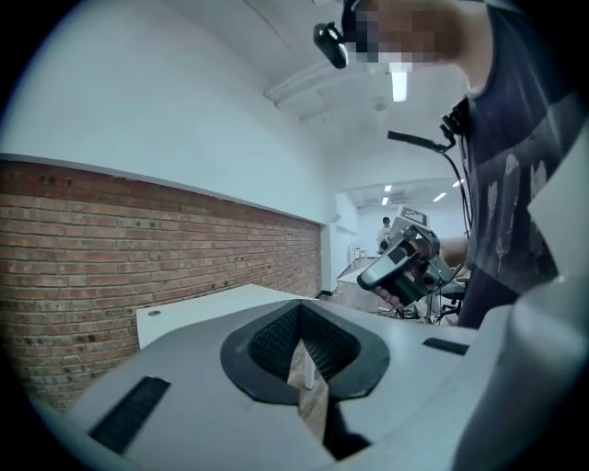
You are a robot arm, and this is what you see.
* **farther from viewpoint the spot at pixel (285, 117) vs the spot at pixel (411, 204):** the spot at pixel (411, 204)
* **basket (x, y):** no basket in view
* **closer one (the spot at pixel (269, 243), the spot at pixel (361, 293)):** the spot at pixel (269, 243)
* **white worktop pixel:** (213, 313)
